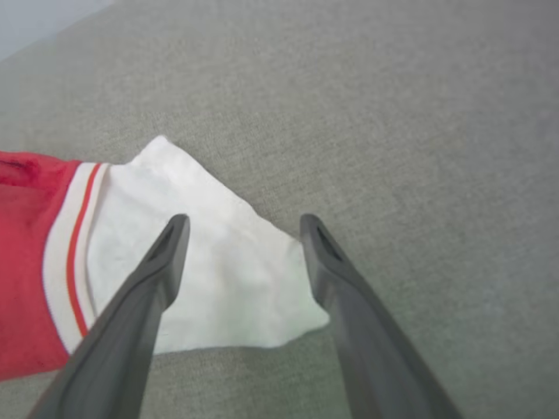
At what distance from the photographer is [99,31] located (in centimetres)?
26.3

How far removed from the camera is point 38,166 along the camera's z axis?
0.159 meters

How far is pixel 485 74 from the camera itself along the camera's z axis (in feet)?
0.556

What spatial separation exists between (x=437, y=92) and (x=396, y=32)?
0.191 ft

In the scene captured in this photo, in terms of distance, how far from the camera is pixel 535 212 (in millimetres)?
135

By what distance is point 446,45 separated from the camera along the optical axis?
18.3cm

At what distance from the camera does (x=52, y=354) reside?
111 mm

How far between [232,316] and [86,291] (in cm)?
6.6

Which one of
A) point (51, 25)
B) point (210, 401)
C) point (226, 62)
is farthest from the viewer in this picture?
point (51, 25)

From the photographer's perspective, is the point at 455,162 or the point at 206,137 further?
the point at 206,137

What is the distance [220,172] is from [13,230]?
0.354 ft

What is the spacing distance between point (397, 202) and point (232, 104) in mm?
115

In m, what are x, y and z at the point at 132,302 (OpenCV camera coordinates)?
(-0.038, 0.024, 0.069)

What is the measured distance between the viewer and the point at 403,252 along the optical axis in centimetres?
13.5

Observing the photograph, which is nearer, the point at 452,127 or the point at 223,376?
the point at 223,376

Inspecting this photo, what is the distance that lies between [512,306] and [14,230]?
0.730 feet

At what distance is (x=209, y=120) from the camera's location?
17.9 cm

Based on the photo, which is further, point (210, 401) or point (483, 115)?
point (483, 115)

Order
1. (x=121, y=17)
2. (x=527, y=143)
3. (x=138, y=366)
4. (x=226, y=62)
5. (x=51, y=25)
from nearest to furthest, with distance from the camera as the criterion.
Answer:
(x=138, y=366) → (x=527, y=143) → (x=226, y=62) → (x=121, y=17) → (x=51, y=25)

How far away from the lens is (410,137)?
157mm

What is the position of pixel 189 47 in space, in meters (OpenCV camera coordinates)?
(-0.071, -0.130, 0.216)

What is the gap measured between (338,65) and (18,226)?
8.00 inches

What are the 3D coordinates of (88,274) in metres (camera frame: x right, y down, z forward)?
(-0.087, 0.030, 0.118)
